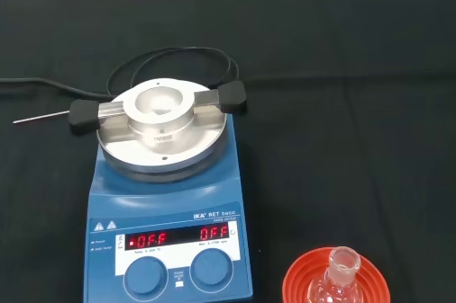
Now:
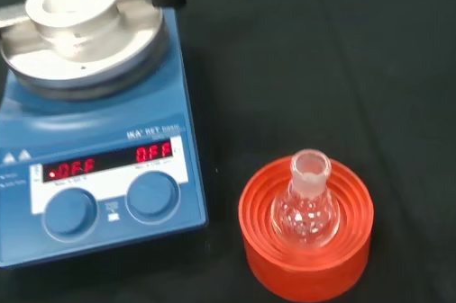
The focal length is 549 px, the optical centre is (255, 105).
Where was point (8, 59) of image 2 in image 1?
[104, 145]
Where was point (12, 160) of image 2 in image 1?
[101, 229]
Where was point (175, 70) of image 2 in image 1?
[232, 164]
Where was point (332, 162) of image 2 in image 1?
[361, 258]
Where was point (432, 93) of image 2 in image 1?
[440, 202]
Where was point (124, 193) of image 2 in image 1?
[189, 265]
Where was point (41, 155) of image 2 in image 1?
[124, 226]
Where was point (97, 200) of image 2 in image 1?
[167, 268]
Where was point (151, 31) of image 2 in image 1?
[218, 131]
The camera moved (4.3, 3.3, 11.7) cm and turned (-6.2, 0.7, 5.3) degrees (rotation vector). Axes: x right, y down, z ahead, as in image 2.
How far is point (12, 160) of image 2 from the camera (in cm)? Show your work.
In image 1: (101, 229)
Lens distortion: small
With the camera's turn undone = (101, 229) rotated by (6.2, -0.7, -5.3) degrees = (106, 182)
Parallax in x = 106 - 12 = 94 px
Pixels from centre = 106 - 255 = -149 px
Depth = (focal length · move right - pixels from centre · move ahead) / parallax = (549 · 4.3 - (-149) · 11.7) / 94 = (2360.7 - (-1743.3)) / 94 = 4104 / 94 = 43.7 cm
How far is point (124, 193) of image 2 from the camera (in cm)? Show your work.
In image 1: (189, 265)
Lens distortion: small
With the camera's turn undone = (189, 265) rotated by (6.2, -0.7, -5.3) degrees = (196, 208)
Parallax in x = 196 - 124 = 72 px
Pixels from centre = 196 - 255 = -59 px
Depth = (focal length · move right - pixels from centre · move ahead) / parallax = (549 · 4.3 - (-59) · 11.7) / 72 = (2360.7 - (-690.3)) / 72 = 3051 / 72 = 42.4 cm
